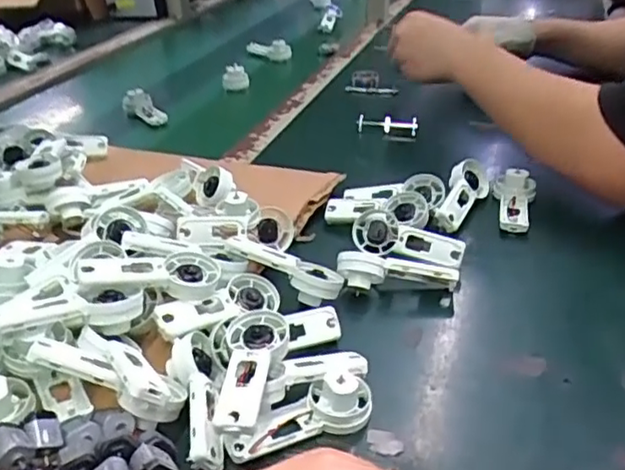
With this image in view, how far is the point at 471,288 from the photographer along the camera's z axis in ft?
1.591

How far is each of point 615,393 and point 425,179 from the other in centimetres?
24.3

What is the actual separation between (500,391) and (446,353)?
0.046 metres

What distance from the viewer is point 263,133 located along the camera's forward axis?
74.4 centimetres

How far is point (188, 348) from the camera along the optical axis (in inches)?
15.62

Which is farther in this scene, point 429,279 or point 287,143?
point 287,143

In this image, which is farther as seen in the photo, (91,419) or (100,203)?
(100,203)

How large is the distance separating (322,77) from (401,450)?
634 mm

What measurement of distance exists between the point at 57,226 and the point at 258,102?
0.655m

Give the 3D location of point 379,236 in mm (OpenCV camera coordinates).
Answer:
(56, 1, 526)

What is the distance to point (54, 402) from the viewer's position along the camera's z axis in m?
0.387

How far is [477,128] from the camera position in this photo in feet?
2.450

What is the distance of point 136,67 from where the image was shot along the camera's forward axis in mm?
1235

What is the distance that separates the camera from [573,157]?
805 mm

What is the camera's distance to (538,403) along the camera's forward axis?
0.397 metres

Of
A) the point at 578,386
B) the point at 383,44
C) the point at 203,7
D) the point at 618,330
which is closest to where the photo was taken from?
the point at 578,386

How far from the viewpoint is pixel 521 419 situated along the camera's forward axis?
1.264 ft

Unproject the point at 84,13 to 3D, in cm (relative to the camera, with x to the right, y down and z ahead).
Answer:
(-45.6, -44.2, 125.7)

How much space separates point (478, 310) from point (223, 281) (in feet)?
0.625

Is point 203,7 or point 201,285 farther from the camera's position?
point 203,7

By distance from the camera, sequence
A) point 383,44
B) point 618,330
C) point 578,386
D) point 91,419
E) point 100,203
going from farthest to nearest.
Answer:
point 383,44
point 100,203
point 618,330
point 578,386
point 91,419

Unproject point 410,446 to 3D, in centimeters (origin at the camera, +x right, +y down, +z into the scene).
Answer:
(5.8, 12.5, 37.1)

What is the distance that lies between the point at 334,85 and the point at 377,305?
1.349 ft
